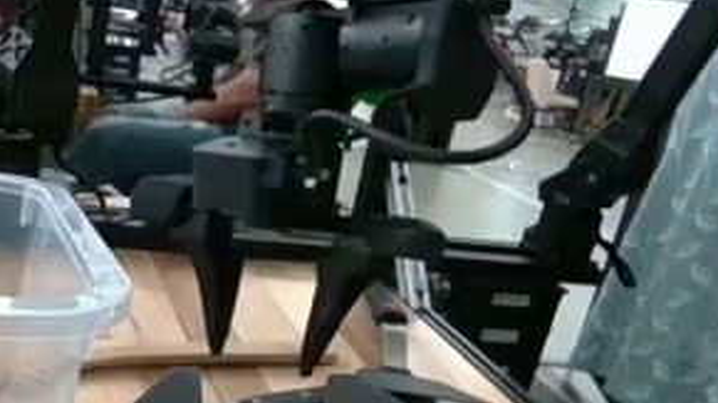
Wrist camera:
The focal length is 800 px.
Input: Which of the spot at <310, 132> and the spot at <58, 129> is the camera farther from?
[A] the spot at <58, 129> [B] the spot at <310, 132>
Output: A
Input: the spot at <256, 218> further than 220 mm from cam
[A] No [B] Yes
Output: B
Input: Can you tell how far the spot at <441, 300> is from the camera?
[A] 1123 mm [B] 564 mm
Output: A
